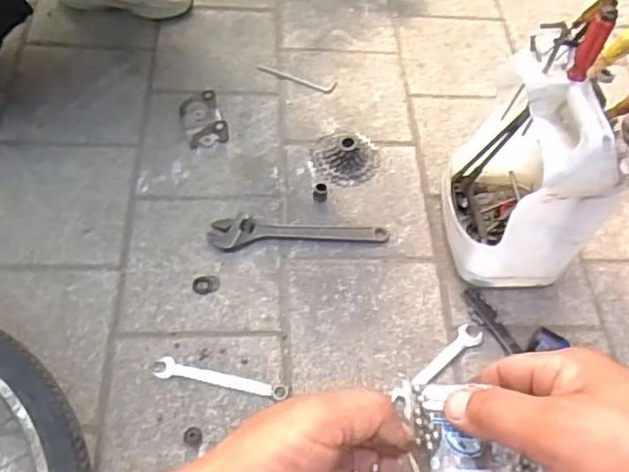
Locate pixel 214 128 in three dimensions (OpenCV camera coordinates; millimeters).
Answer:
(-177, -189, 1100)

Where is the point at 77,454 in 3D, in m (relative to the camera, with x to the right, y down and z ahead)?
(-0.271, 0.250, 0.713)

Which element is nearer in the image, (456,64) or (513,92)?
(513,92)

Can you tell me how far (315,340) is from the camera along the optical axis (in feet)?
2.961

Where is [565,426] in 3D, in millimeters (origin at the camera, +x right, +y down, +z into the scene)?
(112, 85, 276)

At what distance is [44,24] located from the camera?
1.347 meters

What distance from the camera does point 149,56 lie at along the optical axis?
1.306m

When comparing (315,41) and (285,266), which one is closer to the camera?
(285,266)

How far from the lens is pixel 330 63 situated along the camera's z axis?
1.307m

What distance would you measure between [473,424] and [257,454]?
11.0 cm

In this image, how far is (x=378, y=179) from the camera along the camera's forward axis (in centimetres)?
109.9

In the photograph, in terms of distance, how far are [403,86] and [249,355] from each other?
26.59 inches

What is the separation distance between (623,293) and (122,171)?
0.854 metres

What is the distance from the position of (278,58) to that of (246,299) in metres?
0.594

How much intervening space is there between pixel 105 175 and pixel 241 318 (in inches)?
14.56

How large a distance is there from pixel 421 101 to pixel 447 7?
0.379 meters

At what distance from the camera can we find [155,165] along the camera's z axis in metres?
1.089

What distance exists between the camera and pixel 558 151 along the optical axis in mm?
756

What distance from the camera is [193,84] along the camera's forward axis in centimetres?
125.2

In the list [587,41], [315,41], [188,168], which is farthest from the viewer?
[315,41]

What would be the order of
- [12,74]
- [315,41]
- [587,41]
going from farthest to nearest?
[315,41] > [12,74] > [587,41]

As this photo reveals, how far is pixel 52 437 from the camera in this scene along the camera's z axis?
0.721m
